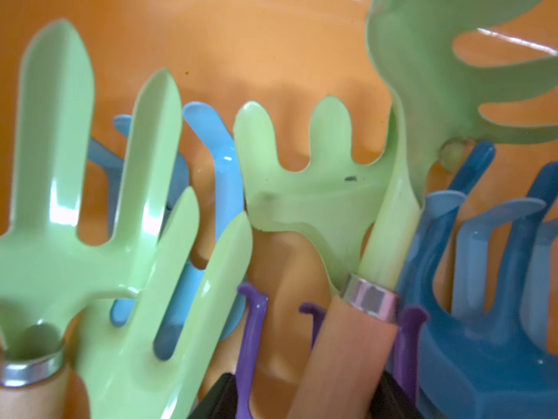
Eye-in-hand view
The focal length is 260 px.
Question: If I nudge the green hand rake at (453, 82) closer to the purple rake at (244, 394), which way does it travel in the photo, right or left?
Answer: Left.

Question: Reading this image like a line of Arabic text, which would you reach first, the blue rake at (513, 389) or the purple rake at (244, 394)?
Answer: The blue rake.

Question: If the gripper slid straight sideways into the green hand rake at (453, 82), which side of the green hand rake at (453, 82), as the camera sees it, would take the hit, right or left?
Answer: Left.

Question: Turn this picture through a half turn: is the blue rake at (513, 389) then on the right or left of it?
Answer: Left.

Question: When handing tools across in bottom-to-top image order, which of the metal collar at (372, 297) or the green hand rake at (453, 82) passes over first?
Answer: The metal collar.

